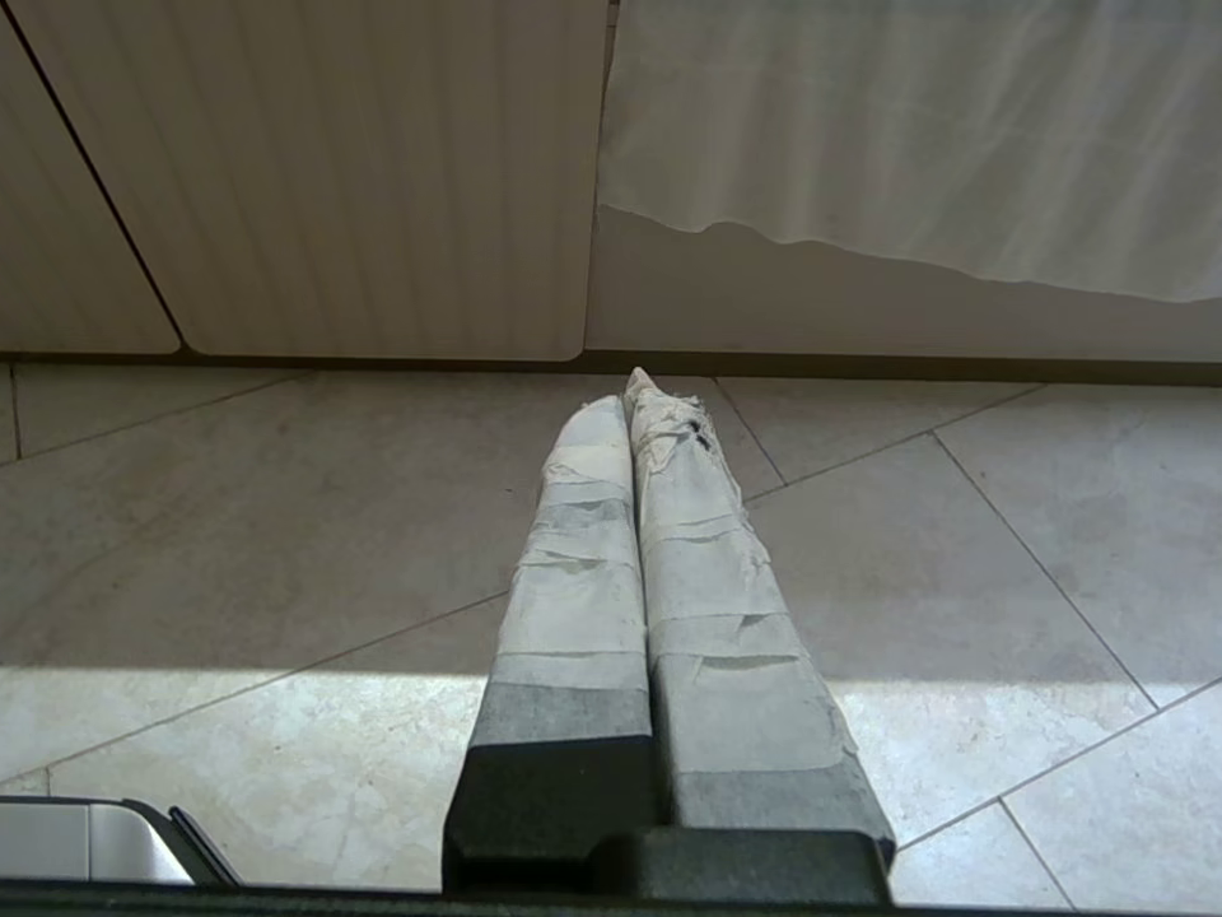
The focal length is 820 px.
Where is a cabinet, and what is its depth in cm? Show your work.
Pixel: (357, 178)
Endpoints: (103, 180), (593, 180)
Size in the image = 593 − 103 = 490 px
True size ≈ 41.9 cm
Depth = focal length × true size ÷ size in the image = 820 × 41.9 ÷ 490 = 70.1 cm
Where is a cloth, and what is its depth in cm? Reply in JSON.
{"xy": [965, 140], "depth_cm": 66.7}
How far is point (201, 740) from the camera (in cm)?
70.3
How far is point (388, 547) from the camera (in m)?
0.816
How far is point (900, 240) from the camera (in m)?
0.750
